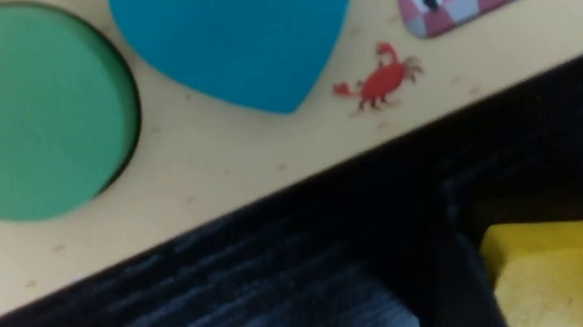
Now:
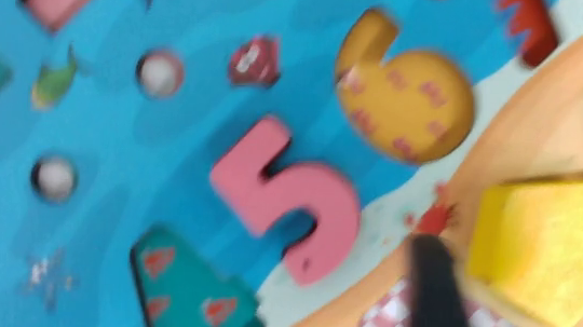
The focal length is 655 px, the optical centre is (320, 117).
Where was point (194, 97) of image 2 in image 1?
out of view
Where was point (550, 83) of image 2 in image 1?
out of view
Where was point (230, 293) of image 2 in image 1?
out of view
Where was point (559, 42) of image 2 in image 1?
out of view
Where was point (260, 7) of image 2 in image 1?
out of view
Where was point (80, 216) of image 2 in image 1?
out of view
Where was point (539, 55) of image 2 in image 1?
out of view
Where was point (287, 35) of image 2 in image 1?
out of view
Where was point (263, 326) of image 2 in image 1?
out of view
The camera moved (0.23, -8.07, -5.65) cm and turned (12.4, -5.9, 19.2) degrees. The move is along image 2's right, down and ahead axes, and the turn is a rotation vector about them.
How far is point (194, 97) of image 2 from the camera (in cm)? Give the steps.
In image 1: out of view, so can't triangulate
Estimated depth ≈ 15.4 cm
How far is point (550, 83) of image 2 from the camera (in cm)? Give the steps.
In image 1: out of view, so can't triangulate
Estimated depth ≈ 15.0 cm
